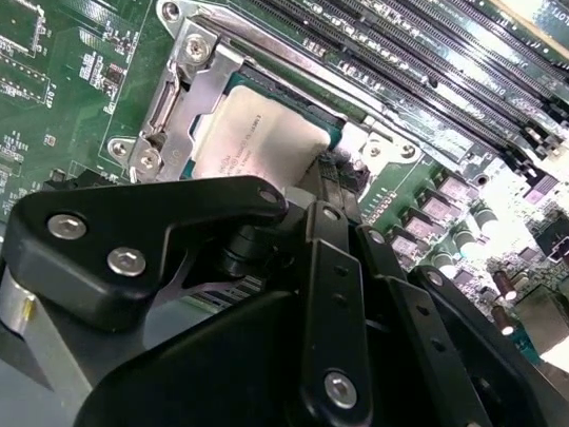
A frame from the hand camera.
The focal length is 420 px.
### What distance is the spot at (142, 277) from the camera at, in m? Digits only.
0.071

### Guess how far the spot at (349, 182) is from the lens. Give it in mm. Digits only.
152

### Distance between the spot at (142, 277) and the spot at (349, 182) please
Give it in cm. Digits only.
9.7

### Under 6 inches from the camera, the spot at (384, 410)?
Yes.

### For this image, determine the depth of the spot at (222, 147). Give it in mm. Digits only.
150

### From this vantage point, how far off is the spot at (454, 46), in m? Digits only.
0.131

